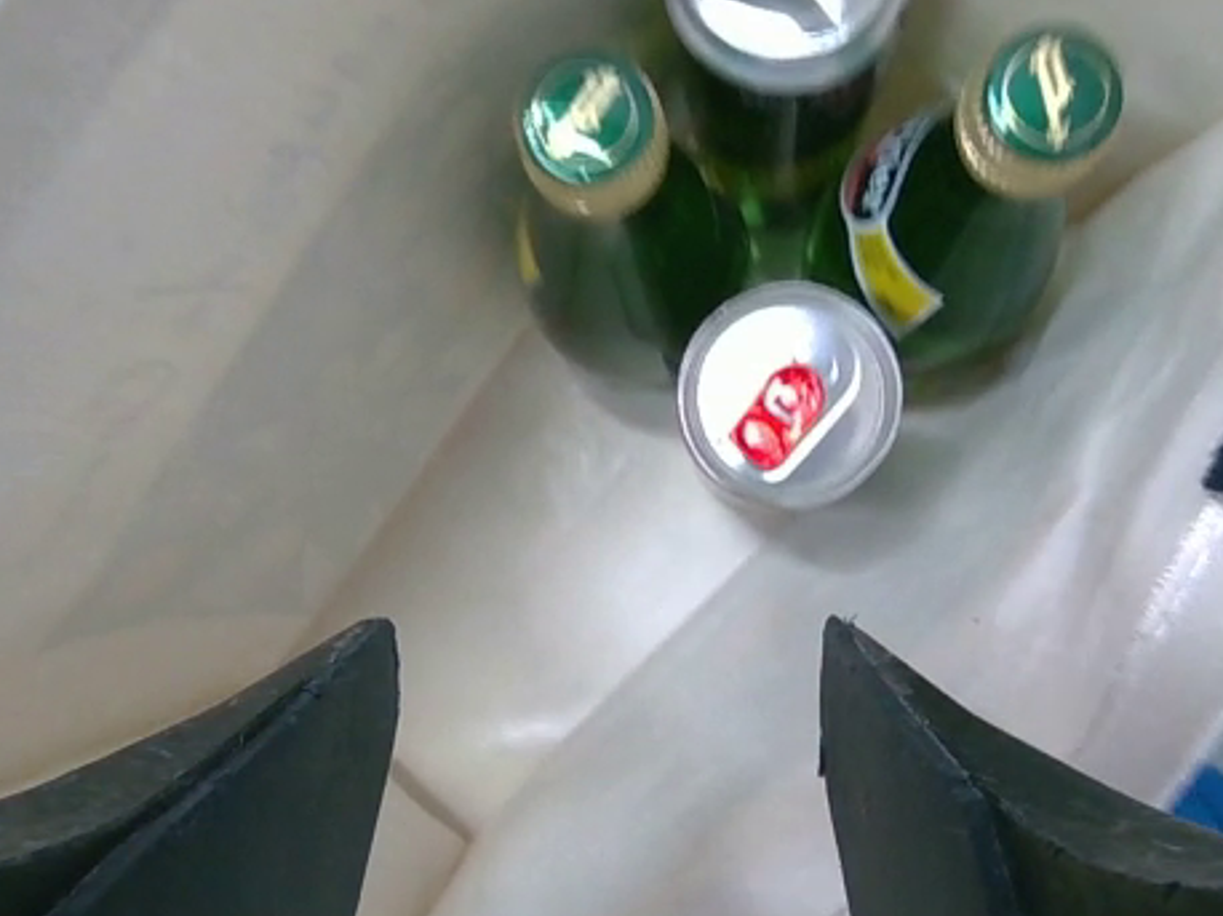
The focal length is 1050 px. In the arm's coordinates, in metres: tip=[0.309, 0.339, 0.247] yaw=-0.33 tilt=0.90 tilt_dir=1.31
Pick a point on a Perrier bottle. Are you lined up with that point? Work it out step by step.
Perrier bottle: pixel (943, 222)
Where the gripper would land if lowered straight down: (689, 582)
Offset right in the image ≈ 0.064 m
Offset up in the image ≈ 0.087 m
Image right, in the arm's axes = (cos(yaw), sin(yaw)) = (cos(-0.33), sin(-0.33)) = (0.946, -0.324)
Image up, in the arm's axes = (-sin(yaw), cos(yaw)) = (0.324, 0.946)
Move = offset right * image right + offset up * image up = 0.064 * (0.946, -0.324) + 0.087 * (0.324, 0.946) = (0.089, 0.062) m
Target = tip + move = (0.309, 0.339) + (0.089, 0.062) = (0.398, 0.401) m
Distance to move = sqrt(0.089^2 + 0.062^2) = 0.108 m
Lined up (within 0.02 m)? 0.108 >= 0.02, so no
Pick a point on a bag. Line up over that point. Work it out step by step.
Bag: pixel (166, 383)
Where the gripper would land if lowered straight down: (689, 582)
Offset right in the image ≈ -0.100 m
Offset up in the image ≈ 0.047 m
Image right, in the arm's axes = (cos(yaw), sin(yaw)) = (cos(-0.33), sin(-0.33)) = (0.946, -0.324)
Image up, in the arm's axes = (-sin(yaw), cos(yaw)) = (0.324, 0.946)
Move = offset right * image right + offset up * image up = -0.100 * (0.946, -0.324) + 0.047 * (0.324, 0.946) = (-0.079, 0.077) m
Target = tip + move = (0.309, 0.339) + (-0.079, 0.077) = (0.230, 0.416) m
Distance to move = sqrt((-0.079)^2 + 0.077^2) = 0.110 m
Lined up before moving (within 0.02 m)? 0.110 >= 0.02, so no
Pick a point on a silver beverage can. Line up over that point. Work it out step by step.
Silver beverage can: pixel (789, 375)
Where the gripper would land if lowered straight down: (689, 582)
Offset right in the image ≈ 0.030 m
Offset up in the image ≈ 0.054 m
Image right, in the arm's axes = (cos(yaw), sin(yaw)) = (cos(-0.33), sin(-0.33)) = (0.946, -0.324)
Image up, in the arm's axes = (-sin(yaw), cos(yaw)) = (0.324, 0.946)
Move = offset right * image right + offset up * image up = 0.030 * (0.946, -0.324) + 0.054 * (0.324, 0.946) = (0.046, 0.041) m
Target = tip + move = (0.309, 0.339) + (0.046, 0.041) = (0.355, 0.380) m
Distance to move = sqrt(0.046^2 + 0.041^2) = 0.062 m
Lined up before moving (within 0.02 m)? 0.062 >= 0.02, so no
